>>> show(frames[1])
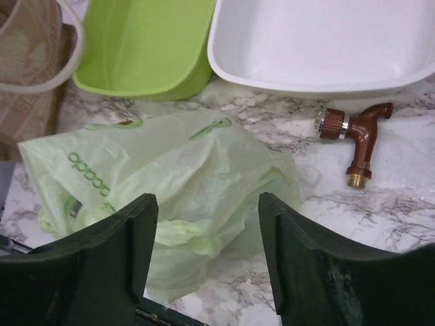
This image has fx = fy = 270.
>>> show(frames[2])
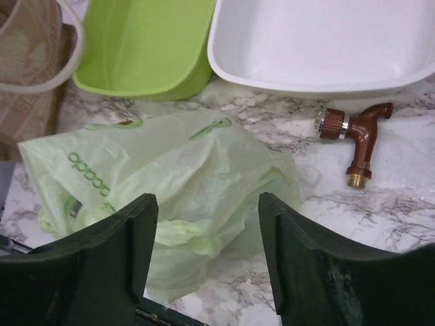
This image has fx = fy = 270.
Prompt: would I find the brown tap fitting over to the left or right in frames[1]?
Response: right

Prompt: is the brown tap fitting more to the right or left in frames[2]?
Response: right

